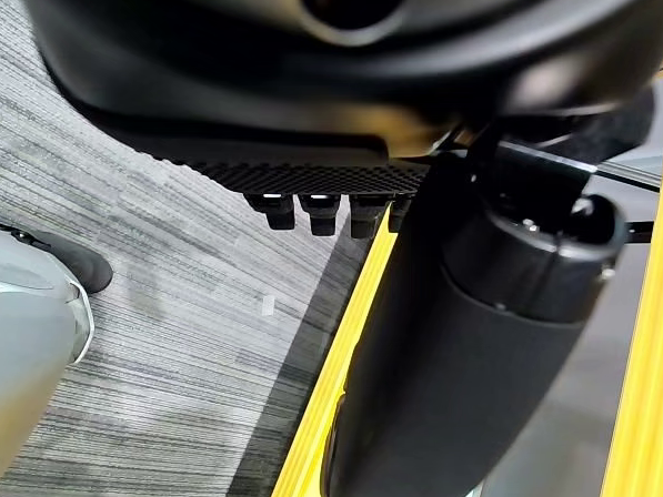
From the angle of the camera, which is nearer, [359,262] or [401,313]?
[401,313]

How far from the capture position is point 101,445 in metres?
0.529

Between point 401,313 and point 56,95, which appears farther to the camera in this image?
point 56,95

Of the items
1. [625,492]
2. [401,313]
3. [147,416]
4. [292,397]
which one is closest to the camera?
[401,313]

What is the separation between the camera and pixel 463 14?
40 mm

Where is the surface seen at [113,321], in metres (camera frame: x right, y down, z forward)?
(-0.336, 0.114, 0.535)

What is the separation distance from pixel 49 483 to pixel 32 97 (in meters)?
0.545

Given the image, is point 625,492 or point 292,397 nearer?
point 625,492

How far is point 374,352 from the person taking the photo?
0.235 feet

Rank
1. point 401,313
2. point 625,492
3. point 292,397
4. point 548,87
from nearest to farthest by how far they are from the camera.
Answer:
1. point 548,87
2. point 401,313
3. point 625,492
4. point 292,397

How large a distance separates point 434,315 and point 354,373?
2.9 centimetres

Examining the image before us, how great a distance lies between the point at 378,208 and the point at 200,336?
553mm

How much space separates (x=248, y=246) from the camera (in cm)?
66.0

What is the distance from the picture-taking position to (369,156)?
65mm

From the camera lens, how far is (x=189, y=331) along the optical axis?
0.602 meters

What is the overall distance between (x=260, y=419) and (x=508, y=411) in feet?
2.390

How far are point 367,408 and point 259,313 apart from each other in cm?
63.2

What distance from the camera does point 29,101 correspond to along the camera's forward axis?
0.472 m

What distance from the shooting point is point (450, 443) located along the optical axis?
0.233 ft

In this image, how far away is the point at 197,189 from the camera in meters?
0.600

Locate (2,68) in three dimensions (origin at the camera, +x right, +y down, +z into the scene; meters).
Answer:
(-0.426, -0.234, 0.455)

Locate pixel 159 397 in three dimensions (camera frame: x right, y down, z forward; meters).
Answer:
(-0.290, 0.254, 0.577)

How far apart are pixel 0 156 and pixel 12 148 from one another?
0.018 meters
